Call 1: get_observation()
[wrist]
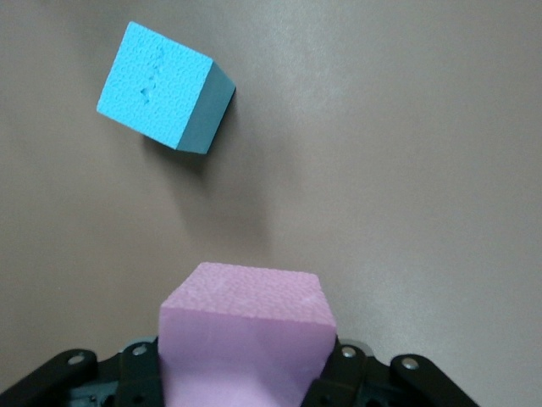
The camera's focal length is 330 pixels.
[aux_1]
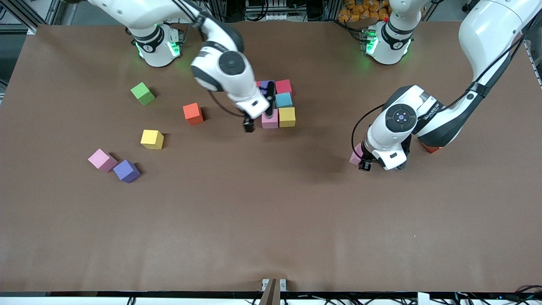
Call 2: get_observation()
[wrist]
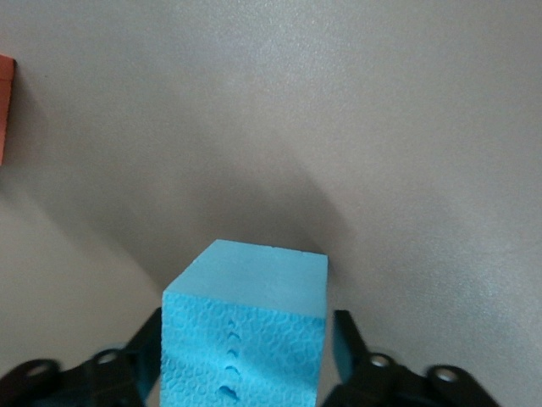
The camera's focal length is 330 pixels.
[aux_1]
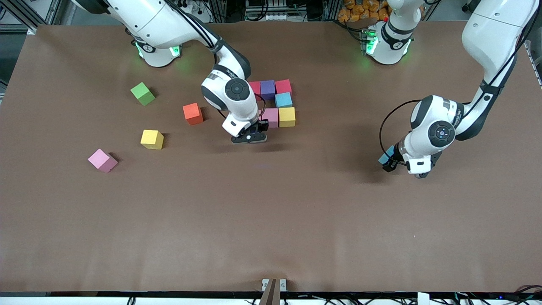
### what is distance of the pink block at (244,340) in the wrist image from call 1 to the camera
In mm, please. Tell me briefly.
It's roughly 107 mm from the lens.

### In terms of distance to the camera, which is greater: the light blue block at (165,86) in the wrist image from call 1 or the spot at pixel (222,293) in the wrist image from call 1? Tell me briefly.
I'd go with the light blue block at (165,86) in the wrist image from call 1.

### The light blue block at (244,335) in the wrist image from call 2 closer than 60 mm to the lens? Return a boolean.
False

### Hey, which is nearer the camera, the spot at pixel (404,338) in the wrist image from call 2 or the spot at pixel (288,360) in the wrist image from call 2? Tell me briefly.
Going with the spot at pixel (288,360) in the wrist image from call 2.

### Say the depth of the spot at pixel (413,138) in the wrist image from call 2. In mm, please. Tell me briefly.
Maybe 151 mm.

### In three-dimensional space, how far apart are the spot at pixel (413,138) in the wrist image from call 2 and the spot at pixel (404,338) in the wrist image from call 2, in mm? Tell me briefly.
~103 mm

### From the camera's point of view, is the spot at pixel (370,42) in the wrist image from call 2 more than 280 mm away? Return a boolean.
False

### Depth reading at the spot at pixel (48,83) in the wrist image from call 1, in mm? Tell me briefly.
Roughly 269 mm.

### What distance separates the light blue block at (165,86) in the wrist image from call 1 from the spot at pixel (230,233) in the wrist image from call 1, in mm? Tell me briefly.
Looks like 123 mm.

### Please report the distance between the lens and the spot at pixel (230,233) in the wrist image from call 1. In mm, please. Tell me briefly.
271 mm or so.

